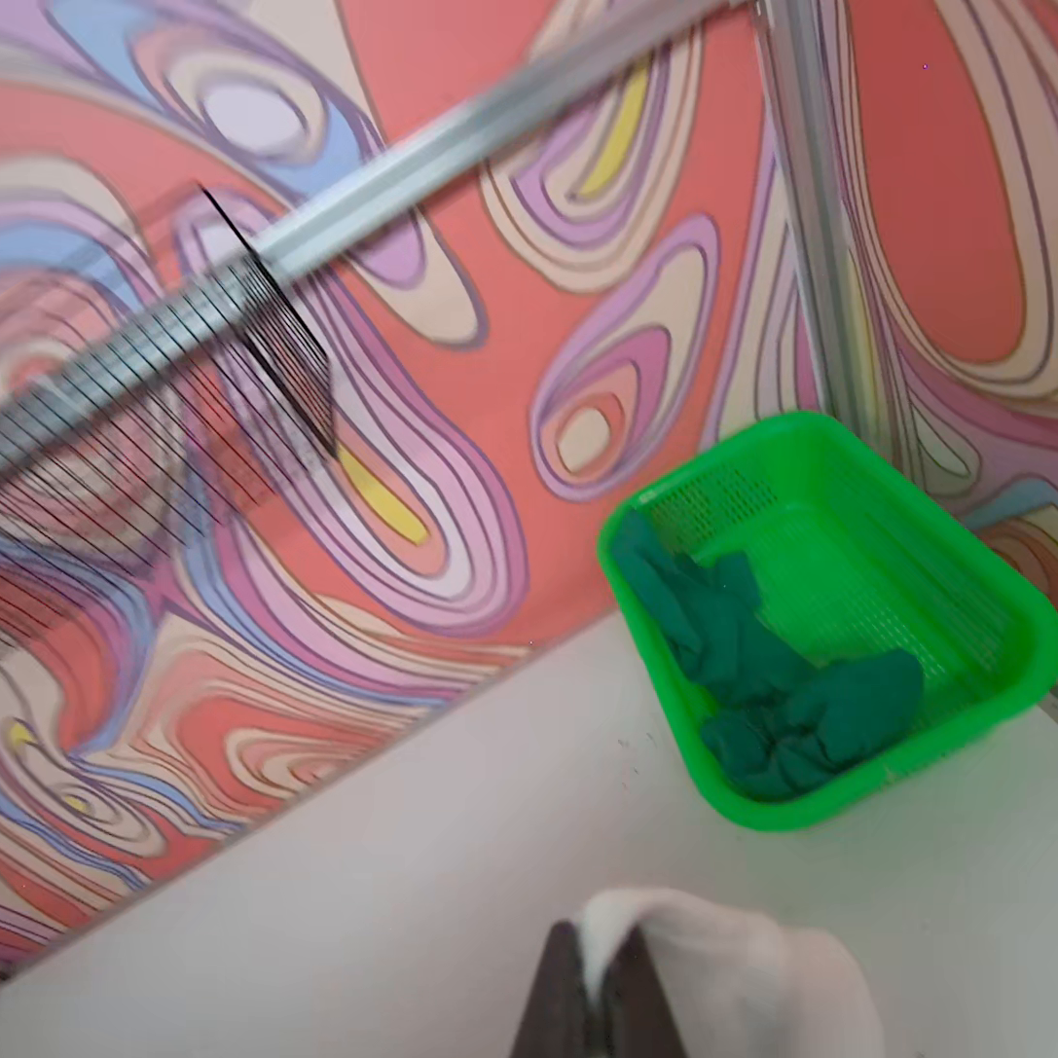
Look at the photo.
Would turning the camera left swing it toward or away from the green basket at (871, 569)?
away from
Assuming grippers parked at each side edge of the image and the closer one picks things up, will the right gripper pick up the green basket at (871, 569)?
yes
